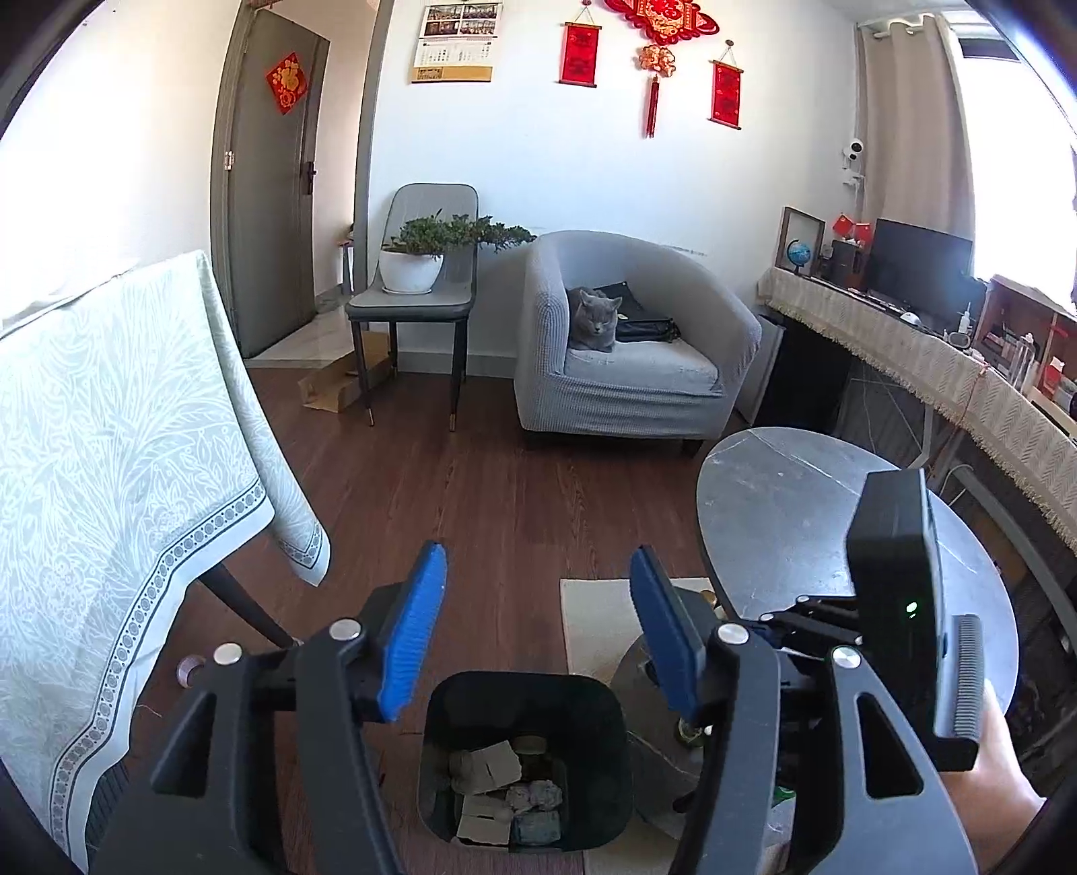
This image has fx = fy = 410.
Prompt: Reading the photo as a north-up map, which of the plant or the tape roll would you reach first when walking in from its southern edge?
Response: the tape roll

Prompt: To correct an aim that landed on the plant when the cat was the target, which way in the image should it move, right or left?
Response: right

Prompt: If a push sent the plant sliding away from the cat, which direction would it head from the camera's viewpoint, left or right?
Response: left

